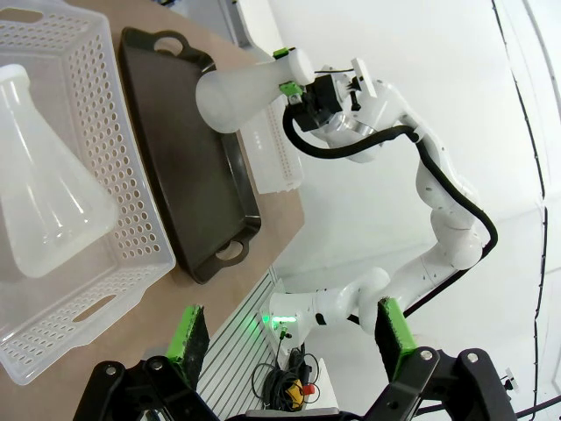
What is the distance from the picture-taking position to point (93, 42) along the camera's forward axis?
0.868ft

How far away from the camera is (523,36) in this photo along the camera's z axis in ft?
3.720

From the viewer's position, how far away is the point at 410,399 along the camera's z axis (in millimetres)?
72

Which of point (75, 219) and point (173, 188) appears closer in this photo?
point (75, 219)

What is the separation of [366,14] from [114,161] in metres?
1.636

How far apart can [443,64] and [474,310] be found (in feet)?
4.568

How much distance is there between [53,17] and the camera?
8.02 inches

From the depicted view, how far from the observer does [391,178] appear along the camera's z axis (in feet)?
5.360

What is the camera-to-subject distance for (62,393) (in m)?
0.210

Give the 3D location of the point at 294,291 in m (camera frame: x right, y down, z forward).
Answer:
(0.090, 0.498, 2.010)

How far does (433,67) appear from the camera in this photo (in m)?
1.386

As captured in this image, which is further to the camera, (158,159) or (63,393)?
(158,159)

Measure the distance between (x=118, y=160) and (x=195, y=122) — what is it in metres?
0.279

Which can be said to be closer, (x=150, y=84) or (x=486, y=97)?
(x=150, y=84)

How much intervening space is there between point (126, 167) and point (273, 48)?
118.9cm

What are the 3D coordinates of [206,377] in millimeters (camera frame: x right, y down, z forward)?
(-169, 374, 650)

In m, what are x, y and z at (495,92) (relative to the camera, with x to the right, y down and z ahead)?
(1.119, -0.633, 1.292)

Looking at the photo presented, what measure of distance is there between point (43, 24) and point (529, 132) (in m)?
1.901

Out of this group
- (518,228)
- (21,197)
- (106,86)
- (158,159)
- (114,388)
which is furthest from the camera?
(518,228)

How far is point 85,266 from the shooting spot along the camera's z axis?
284mm

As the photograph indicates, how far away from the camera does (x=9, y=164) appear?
0.563 feet

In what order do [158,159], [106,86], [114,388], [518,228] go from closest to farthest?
[114,388] < [106,86] < [158,159] < [518,228]

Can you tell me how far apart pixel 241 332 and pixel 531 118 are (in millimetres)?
1711
